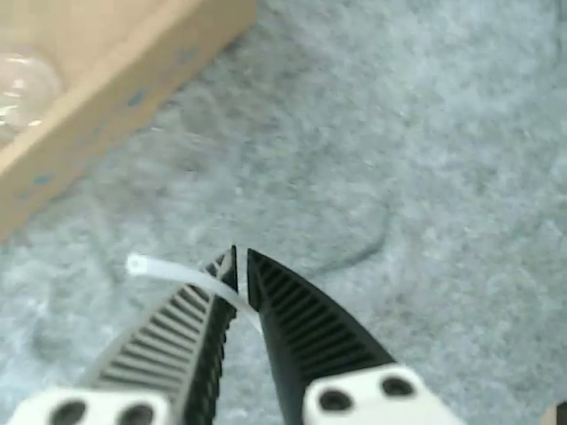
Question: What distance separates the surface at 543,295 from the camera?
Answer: 0.208 metres

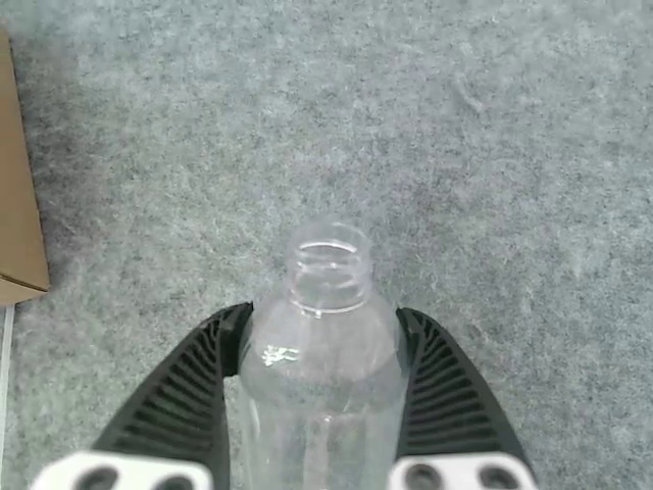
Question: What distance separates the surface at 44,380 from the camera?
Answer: 0.202 metres

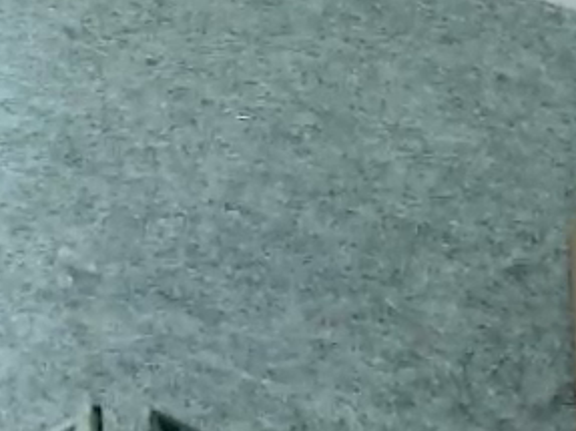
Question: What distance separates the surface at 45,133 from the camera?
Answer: 0.388 metres

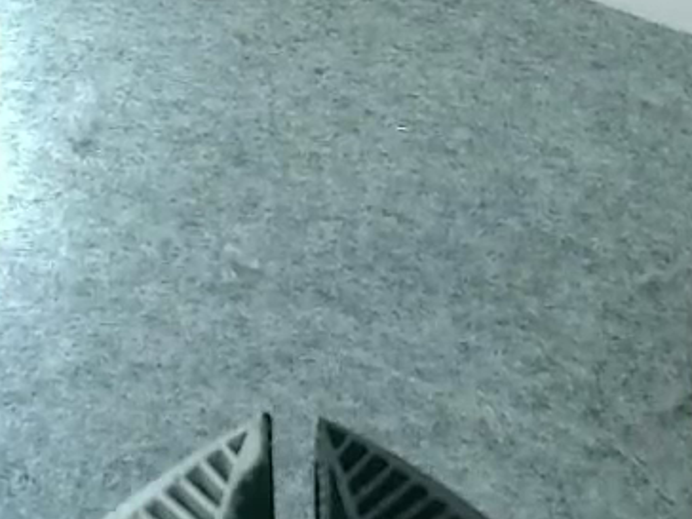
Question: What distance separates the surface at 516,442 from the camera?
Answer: 0.296 metres

